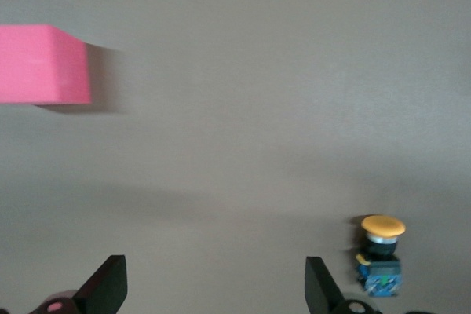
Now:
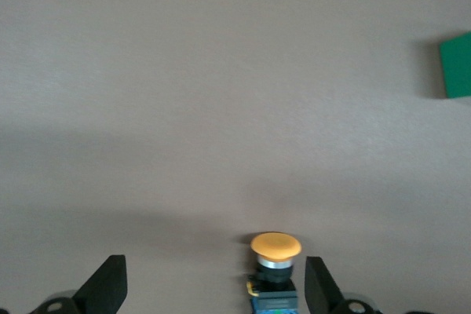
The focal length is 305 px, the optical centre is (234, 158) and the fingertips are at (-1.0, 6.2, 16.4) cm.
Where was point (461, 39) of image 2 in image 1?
out of view
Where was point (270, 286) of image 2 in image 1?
[378, 257]
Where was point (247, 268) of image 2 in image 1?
[358, 243]
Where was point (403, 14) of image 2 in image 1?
out of view
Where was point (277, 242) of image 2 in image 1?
[384, 223]
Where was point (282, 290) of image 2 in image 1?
[388, 260]
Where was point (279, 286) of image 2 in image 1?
[385, 257]
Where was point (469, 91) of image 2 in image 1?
out of view
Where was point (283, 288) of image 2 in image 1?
[389, 259]
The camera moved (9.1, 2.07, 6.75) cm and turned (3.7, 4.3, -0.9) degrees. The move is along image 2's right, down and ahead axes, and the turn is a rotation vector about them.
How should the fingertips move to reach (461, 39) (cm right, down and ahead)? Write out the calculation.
Same point in image 1: out of view, so can't triangulate
Estimated depth ≈ 23.9 cm
Right of the camera ≈ 18.0 cm
Down from the camera ≈ -9.4 cm
From the fingertips = (right, down, depth) − fingertips = (18.0, -9.4, 23.9) − (-1.0, 6.2, 16.4) = (19.0, -15.6, 7.5) cm
If I closed now, would that point be between the fingertips? no
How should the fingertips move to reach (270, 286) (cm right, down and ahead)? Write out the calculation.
Same point in image 1: (378, 257)
Lens distortion: small
With the camera's turn undone = (378, 257) rotated by (-3.7, -4.3, 0.9) degrees = (352, 278)
Parallax in x = 352 − 270 = 82 px
Pixels from centre = 352 − 234 = 118 px
Depth = (focal length × move right − pixels from centre × move ahead) / parallax = (305 × 9.1 − 118 × 6.75) / 82 = (2775.5 − 796.5) / 82 = 1979 / 82 = 24.1 cm
Right of the camera = (x − centre x) × depth / focal length = (270 − 234) × 24.1 / 305 = 2.8 cm
Down from the camera = (y − centre y) × depth / focal length = (286 − 158) × 24.1 / 305 = 10.1 cm
From the fingertips = (right, down, depth) − fingertips = (2.8, 10.1, 24.1) − (-1.0, 6.2, 16.4) = (3.8, 3.9, 7.7) cm
If I closed now, would that point be between the fingertips? no
